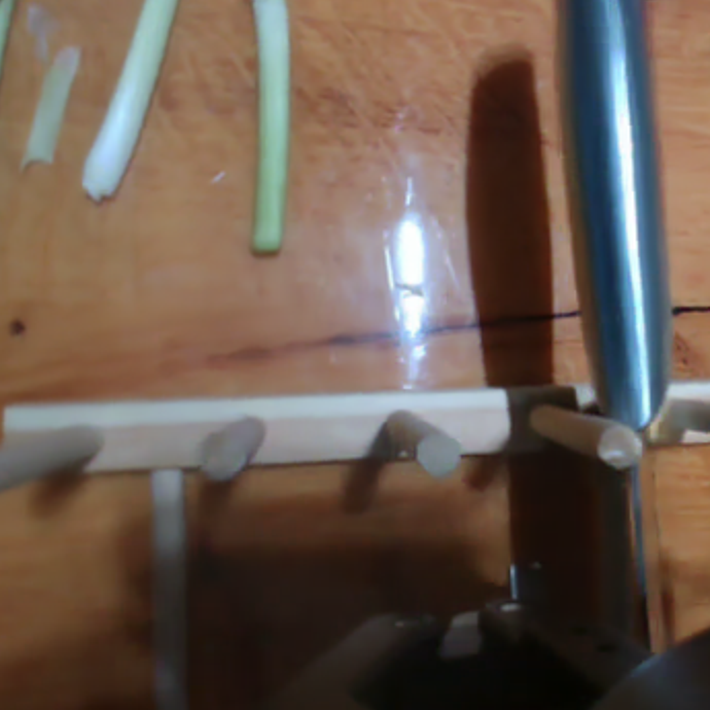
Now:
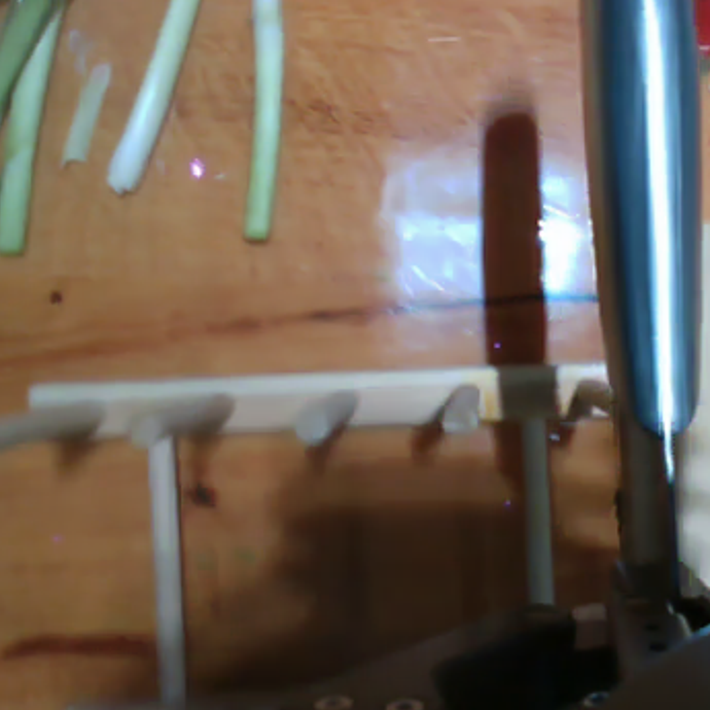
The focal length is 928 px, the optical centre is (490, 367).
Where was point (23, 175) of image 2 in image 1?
out of view
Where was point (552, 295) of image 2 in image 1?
hidden
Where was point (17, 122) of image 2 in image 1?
out of view
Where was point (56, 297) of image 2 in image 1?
[17, 327]
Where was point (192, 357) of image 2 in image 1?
[188, 394]
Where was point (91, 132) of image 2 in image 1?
[58, 128]
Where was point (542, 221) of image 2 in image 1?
hidden
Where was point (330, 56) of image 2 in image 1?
[343, 39]
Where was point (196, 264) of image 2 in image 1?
[190, 283]
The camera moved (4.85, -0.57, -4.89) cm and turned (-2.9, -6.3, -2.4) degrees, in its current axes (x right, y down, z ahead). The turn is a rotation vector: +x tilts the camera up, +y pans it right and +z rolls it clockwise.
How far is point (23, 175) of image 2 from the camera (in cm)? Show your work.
Same point in image 1: out of view, so can't triangulate
Depth by eye ≈ 32.5 cm
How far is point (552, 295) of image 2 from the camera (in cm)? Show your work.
Same point in image 1: hidden, so can't triangulate
Depth by eye ≈ 34.3 cm
